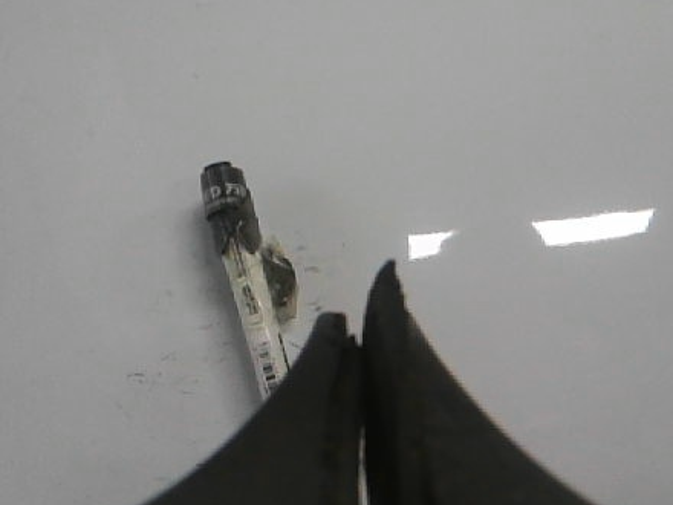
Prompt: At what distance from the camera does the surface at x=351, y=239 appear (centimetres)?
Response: 35.4 cm

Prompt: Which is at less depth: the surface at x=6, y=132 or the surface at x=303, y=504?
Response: The surface at x=303, y=504

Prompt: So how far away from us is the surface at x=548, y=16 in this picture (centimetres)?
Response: 35.5 cm

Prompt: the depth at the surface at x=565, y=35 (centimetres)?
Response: 35.4 cm

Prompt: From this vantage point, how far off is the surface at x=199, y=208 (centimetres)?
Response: 35.8 cm

